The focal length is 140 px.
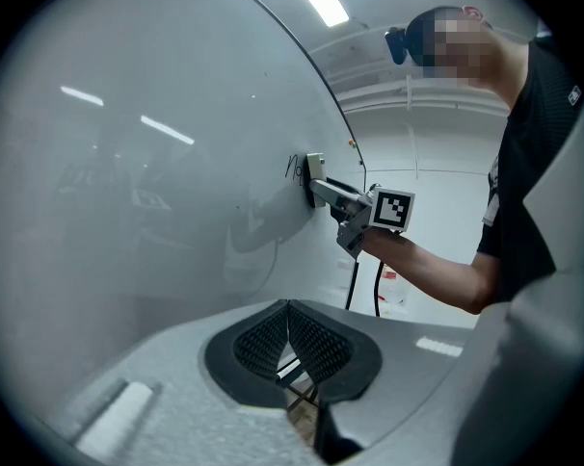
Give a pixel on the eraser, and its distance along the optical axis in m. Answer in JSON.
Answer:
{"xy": [316, 167], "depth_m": 0.264}

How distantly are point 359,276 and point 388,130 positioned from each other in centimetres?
184.0

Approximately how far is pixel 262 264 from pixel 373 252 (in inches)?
8.06

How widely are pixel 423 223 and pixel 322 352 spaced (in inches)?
63.98

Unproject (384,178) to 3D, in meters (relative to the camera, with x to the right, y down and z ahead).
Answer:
(1.029, -0.603, 1.415)

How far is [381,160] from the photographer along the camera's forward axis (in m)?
1.464

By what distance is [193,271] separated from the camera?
0.144 meters

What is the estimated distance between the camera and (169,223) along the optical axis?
12.1cm

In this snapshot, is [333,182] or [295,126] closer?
[295,126]

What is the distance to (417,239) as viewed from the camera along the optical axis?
3.688 feet

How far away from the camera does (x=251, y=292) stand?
0.213 meters

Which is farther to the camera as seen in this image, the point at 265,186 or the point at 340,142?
the point at 340,142

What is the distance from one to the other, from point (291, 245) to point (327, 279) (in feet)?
0.796

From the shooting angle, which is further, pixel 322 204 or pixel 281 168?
pixel 322 204

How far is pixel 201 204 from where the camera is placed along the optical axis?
0.480 feet

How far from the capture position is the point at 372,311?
3.598 ft

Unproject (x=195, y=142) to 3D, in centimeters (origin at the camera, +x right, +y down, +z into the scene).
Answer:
(-10.8, -10.1, 12.8)

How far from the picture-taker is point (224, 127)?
5.94 inches
